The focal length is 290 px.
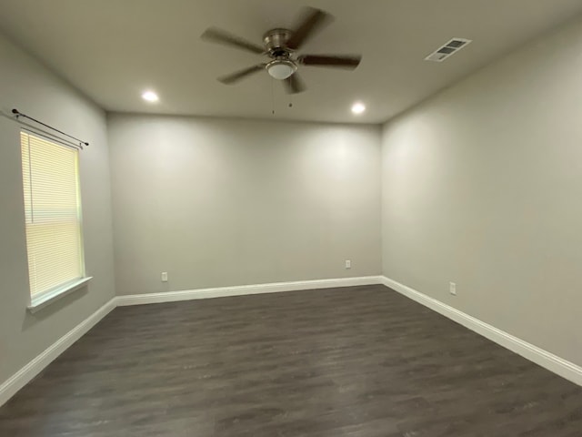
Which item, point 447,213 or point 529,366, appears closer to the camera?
point 529,366

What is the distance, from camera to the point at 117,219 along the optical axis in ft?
12.7

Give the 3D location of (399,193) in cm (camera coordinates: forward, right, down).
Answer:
(425, 161, -37)

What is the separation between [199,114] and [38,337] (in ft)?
9.87

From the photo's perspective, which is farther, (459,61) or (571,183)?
(459,61)

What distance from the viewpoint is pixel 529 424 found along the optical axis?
169 cm

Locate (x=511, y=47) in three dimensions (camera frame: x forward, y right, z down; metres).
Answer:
(2.42, 1.86, -1.44)

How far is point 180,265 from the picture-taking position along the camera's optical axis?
408 cm

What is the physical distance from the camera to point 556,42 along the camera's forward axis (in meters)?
2.18

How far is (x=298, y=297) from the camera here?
13.5ft

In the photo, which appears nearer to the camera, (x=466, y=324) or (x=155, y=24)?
(x=155, y=24)

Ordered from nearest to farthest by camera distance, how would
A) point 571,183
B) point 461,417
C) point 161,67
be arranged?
point 461,417, point 571,183, point 161,67

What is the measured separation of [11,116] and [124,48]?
97cm

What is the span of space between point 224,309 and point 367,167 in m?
3.05

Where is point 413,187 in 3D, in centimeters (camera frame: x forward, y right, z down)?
(393, 167, -43)

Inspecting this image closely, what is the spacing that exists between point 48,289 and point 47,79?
6.20 ft

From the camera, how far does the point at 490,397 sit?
6.35ft

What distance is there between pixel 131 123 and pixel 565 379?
515 centimetres

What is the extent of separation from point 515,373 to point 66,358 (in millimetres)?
3722

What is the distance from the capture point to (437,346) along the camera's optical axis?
2.64m

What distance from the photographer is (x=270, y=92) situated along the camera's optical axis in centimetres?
322

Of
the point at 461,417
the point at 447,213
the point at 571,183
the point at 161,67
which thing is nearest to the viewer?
the point at 461,417

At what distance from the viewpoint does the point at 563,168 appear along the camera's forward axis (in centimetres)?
216
